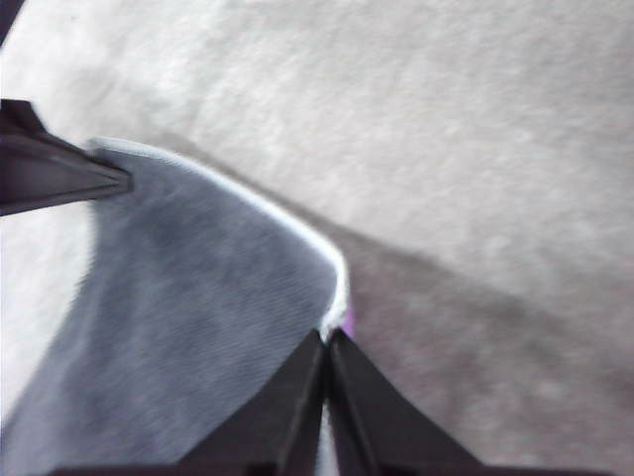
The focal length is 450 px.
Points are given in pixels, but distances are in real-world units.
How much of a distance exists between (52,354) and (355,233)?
0.217 metres

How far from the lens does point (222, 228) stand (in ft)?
0.693

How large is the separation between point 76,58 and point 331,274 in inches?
15.12

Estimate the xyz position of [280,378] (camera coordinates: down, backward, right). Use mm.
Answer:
(30, -94, -9)

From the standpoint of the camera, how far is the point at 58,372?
0.261 m

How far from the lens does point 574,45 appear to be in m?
0.143

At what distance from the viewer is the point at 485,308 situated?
0.135 m

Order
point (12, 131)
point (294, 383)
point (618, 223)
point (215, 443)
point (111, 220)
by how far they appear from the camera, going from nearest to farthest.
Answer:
point (215, 443)
point (294, 383)
point (618, 223)
point (12, 131)
point (111, 220)

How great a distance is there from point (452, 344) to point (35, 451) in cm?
24.5

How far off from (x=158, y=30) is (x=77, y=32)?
0.539 ft

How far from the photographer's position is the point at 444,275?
0.477 ft

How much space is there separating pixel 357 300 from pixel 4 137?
16.0 cm

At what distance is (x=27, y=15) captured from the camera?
57.8 centimetres

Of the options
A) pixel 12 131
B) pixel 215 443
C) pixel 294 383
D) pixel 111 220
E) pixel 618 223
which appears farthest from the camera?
pixel 111 220

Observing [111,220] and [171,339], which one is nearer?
[171,339]

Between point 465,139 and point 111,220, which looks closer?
point 465,139

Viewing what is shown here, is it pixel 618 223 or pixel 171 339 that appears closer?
pixel 618 223

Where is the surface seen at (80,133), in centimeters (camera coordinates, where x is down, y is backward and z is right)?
(-8.1, -35.6, -19.3)

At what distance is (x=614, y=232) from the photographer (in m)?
0.121

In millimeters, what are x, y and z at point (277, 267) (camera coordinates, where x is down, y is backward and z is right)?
(13, -185, -20)

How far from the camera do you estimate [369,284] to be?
0.160m

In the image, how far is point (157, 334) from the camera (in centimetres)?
21.8

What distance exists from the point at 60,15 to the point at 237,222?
0.437 meters
